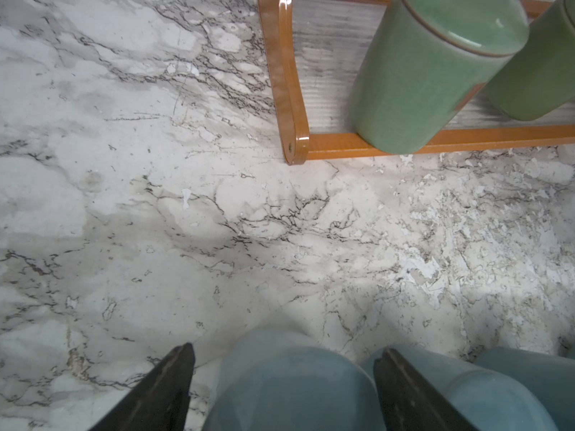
<question>depth of the point at x=254, y=81
(in mm) Digits only.</question>
<answer>221</answer>
<question>depth from camera for the point at x=446, y=109
(in mm) Digits only.</question>
<answer>156</answer>
<question>Which is nearer to the camera, would you say: the point at x=173, y=412 or the point at x=317, y=191?</question>
<answer>point at x=173, y=412</answer>
<question>Distance of the point at x=382, y=367 relative to the point at x=254, y=81? (in mm) Digits only.</question>
<answer>222</answer>
<question>Need to know how much deeper the point at x=58, y=344 is than the point at x=404, y=403. (in mm) Digits only.</question>
<answer>67</answer>
